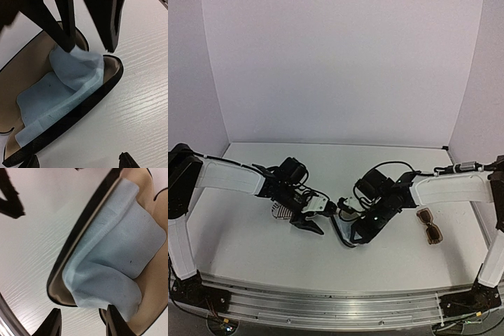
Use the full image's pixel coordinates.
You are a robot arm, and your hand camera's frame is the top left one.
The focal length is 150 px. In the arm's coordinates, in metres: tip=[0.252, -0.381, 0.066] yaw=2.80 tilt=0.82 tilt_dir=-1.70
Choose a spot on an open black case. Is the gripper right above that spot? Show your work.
Open black case: at (70, 121)
Going straight down, the gripper lands at: (86, 155)
Offset right in the picture ≈ -0.005 m
Offset up in the picture ≈ 0.033 m
Picture right, in the arm's axes = (cos(yaw), sin(yaw)) = (cos(2.80), sin(2.80)) = (-0.942, 0.335)
Picture up, in the arm's axes = (-sin(yaw), cos(yaw)) = (-0.335, -0.942)
Move = offset right · picture right + offset up · picture up = -0.005 · (-0.942, 0.335) + 0.033 · (-0.335, -0.942) = (-0.006, -0.033) m
Goal = tip + move = (0.252, -0.381) + (-0.006, -0.033) = (0.246, -0.414) m
Length of the move = √((-0.006)² + (-0.033)²) = 0.034 m
Lined up (within 0.02 m)? 0.034 ≥ 0.02, so no
